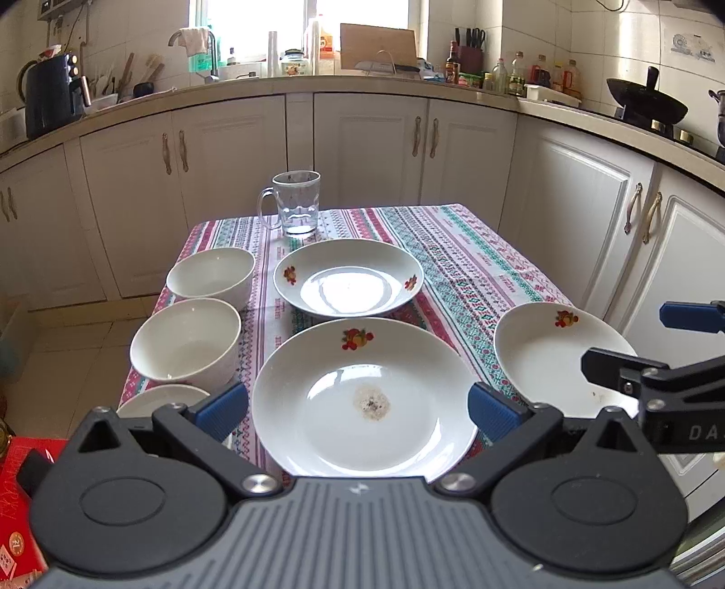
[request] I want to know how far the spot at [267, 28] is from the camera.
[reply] 107.9cm
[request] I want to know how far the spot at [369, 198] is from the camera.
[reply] 113.7cm
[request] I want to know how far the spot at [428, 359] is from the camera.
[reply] 30.2cm
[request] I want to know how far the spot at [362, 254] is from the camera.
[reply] 46.5cm
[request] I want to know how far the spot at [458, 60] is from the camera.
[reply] 118.9cm
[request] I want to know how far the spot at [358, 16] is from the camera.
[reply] 113.3cm
